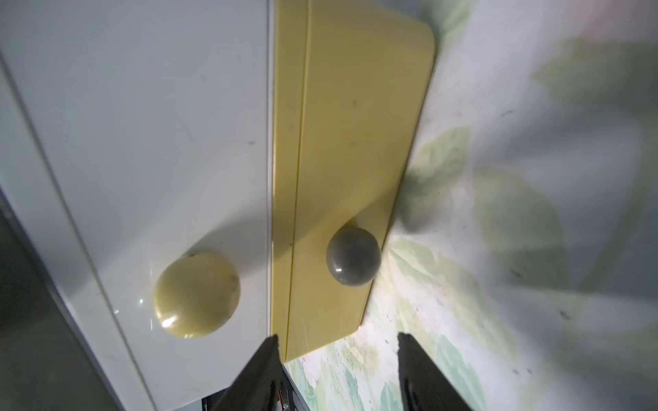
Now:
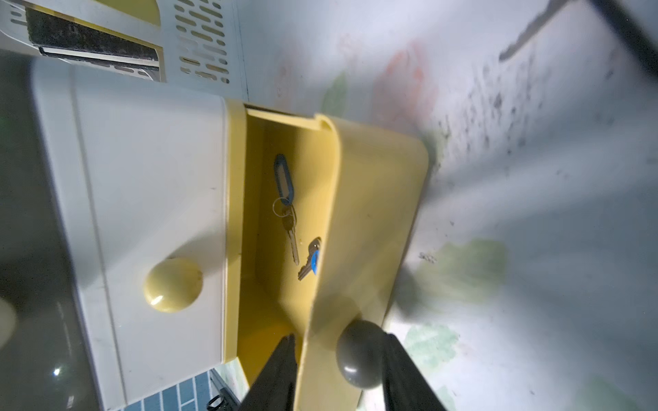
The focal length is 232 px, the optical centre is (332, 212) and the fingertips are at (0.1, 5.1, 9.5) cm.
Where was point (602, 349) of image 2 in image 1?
out of view
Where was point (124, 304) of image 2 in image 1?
[134, 316]
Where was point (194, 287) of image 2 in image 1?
[224, 303]
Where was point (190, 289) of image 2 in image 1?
[219, 307]
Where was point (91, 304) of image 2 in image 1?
[87, 315]
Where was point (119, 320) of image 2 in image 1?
[131, 334]
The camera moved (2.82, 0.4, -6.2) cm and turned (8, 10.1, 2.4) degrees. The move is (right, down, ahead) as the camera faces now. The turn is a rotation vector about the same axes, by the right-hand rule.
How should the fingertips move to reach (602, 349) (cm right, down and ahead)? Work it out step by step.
Match in image 1: out of view, so can't triangulate
Depth ≈ 7.6 cm
Right of the camera ≈ 8.9 cm
Down from the camera ≈ 4.2 cm
From the fingertips = (right, down, depth) - fingertips = (8.9, 4.2, 7.6) - (0.1, 5.1, 9.5) = (8.8, -0.9, -1.9) cm
Would the fingertips close on that exact spot? no
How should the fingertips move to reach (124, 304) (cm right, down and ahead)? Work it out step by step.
Match in image 1: (134, 316)
Lens distortion: small
Without the rotation = (134, 316) rotated by (-8, -10.1, -2.4) degrees = (32, 398)
Shift in y = 398 - 304 = 94 px
Pixels from centre = 398 - 212 = 186 px
Depth = (focal length * move down - pixels from centre * move ahead) / shift = (232 * 0.4 - 186 * (-6.2)) / 94 = (92.8 - (-1153.2)) / 94 = 1246 / 94 = 13.3 cm
Right of the camera ≈ -12.0 cm
Down from the camera ≈ 4.9 cm
From the fingertips = (right, down, depth) - fingertips = (-12.0, 4.9, 13.3) - (0.1, 5.1, 9.5) = (-12.1, -0.2, 3.8) cm
Would the fingertips close on that exact spot? no
